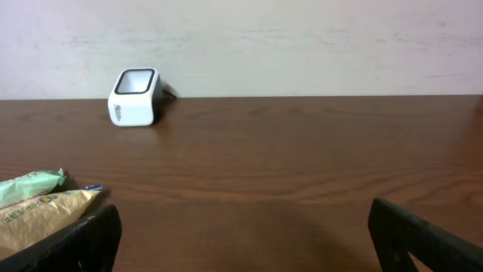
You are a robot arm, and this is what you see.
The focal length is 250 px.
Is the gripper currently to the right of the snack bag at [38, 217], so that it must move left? Yes
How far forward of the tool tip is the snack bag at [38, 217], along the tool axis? 121 millimeters
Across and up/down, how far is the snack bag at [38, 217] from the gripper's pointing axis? Left 211 millimeters, down 113 millimeters
